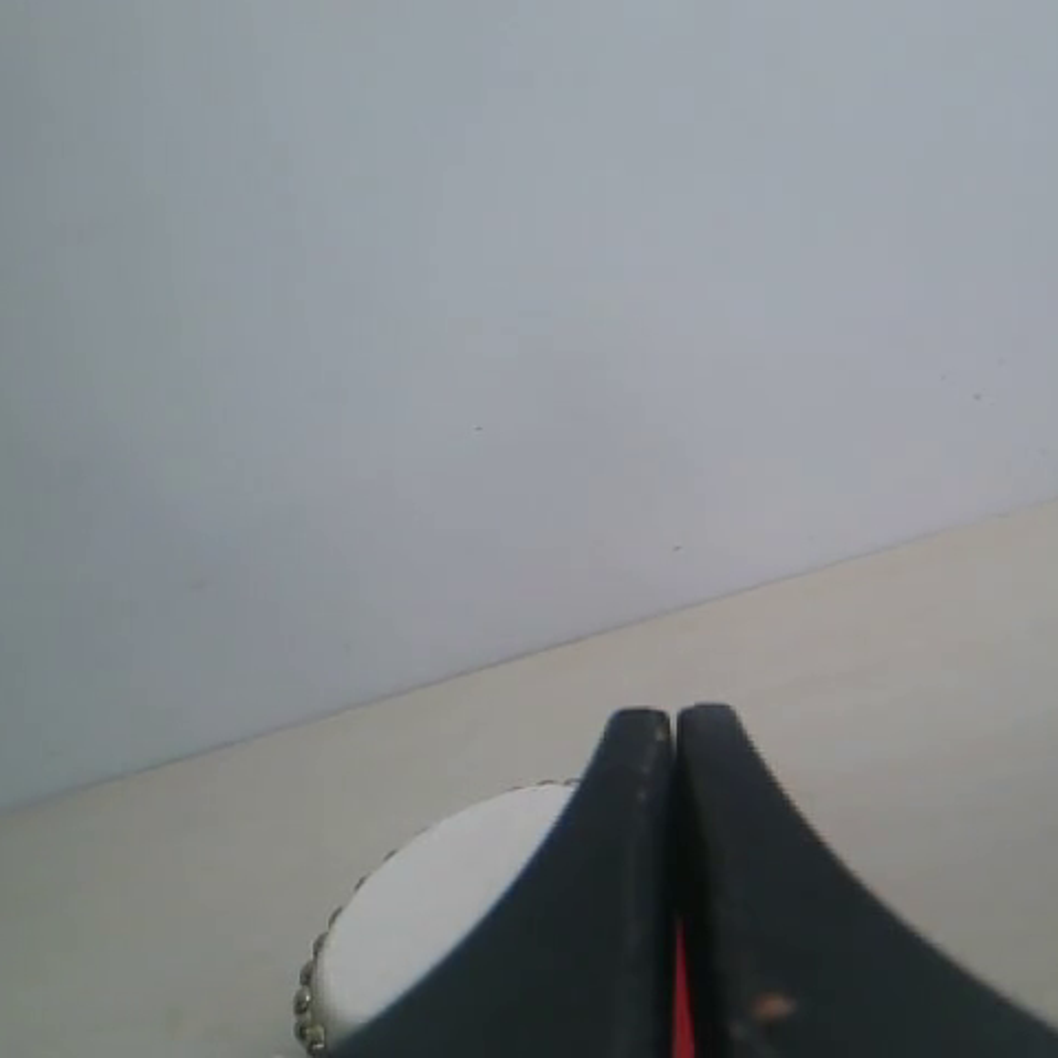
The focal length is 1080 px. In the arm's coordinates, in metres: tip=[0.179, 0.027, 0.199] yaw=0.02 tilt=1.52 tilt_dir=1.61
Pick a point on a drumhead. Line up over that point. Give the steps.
Drumhead: at (428, 904)
Going straight down, the gripper lands: below the image
Gap right in the image: about -0.118 m
Gap up in the image: about 0.157 m
Image right, in the arm's axes = (cos(yaw), sin(yaw)) = (cos(0.02), sin(0.02)) = (1.000, 0.020)
Image up, in the arm's axes = (-sin(yaw), cos(yaw)) = (-0.020, 1.000)
Move = gap right * image right + gap up * image up = -0.118 * (1.000, 0.020) + 0.157 * (-0.020, 1.000) = (-0.121, 0.155) m
Target = tip + move = (0.179, 0.027) + (-0.121, 0.155) = (0.058, 0.182) m
Distance to move = sqrt((-0.121)^2 + 0.155^2) = 0.197 m
Already lined up (within 0.02 m)? 0.197 >= 0.02, so no
